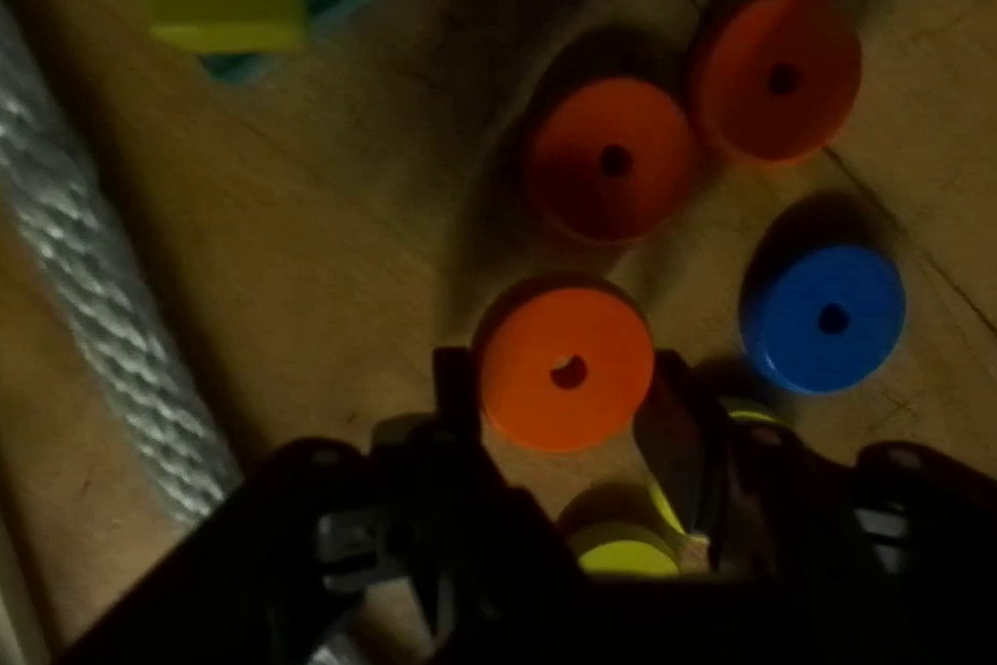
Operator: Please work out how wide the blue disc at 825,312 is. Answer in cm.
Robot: 3.7 cm
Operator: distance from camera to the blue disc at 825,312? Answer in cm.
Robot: 17.9 cm
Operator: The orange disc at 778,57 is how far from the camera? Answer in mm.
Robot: 160 mm
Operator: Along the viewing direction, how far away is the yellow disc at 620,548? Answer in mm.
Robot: 188 mm
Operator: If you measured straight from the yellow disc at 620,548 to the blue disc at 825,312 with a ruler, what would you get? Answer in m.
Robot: 0.072 m
